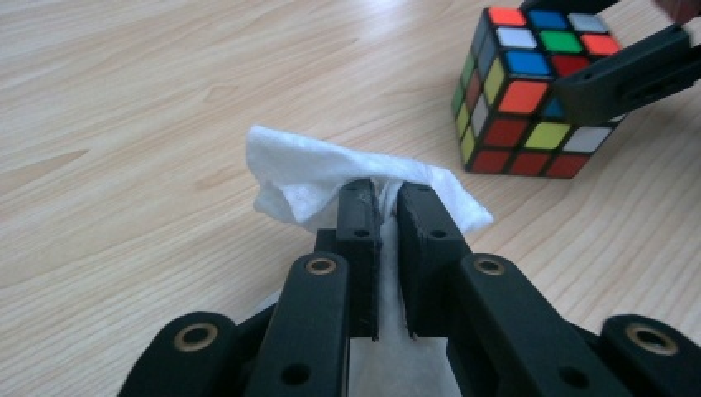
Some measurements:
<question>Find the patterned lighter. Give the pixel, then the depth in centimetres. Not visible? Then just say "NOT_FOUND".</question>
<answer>NOT_FOUND</answer>
<question>So is the crumpled white wipe at [331, 169] further from the camera than 7 cm, would you say? Not visible? Then just say "NOT_FOUND".</question>
<answer>Yep.</answer>
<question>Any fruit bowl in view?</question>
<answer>Nope.</answer>
